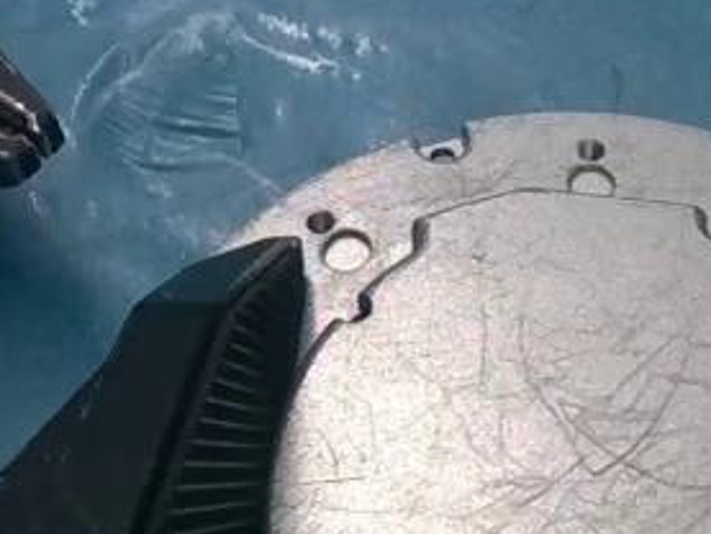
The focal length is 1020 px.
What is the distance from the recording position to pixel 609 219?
104mm

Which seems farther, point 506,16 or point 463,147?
point 506,16

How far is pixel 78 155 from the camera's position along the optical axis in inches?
6.55

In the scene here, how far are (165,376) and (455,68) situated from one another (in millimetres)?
103

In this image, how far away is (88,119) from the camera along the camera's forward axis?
0.17 m

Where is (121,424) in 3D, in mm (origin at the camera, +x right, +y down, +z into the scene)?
(-16, 11, 76)

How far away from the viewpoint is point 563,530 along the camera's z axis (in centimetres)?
8.6

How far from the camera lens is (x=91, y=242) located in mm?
158

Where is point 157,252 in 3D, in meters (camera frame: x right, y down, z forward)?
(-0.029, -0.002, 0.157)

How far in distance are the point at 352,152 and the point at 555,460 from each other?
8.4cm

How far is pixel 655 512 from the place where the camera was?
85 mm

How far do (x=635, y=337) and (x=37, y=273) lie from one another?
3.77 inches

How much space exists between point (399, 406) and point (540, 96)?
0.281 feet

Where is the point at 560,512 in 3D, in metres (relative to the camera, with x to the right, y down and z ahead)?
(0.017, 0.020, 0.086)

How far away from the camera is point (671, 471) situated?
8.7 centimetres

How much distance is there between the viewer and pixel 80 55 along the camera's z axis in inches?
6.96

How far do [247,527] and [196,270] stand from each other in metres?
0.03

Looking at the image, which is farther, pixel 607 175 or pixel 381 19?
pixel 381 19

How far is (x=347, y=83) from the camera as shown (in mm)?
170

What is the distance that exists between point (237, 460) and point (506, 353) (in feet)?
0.09
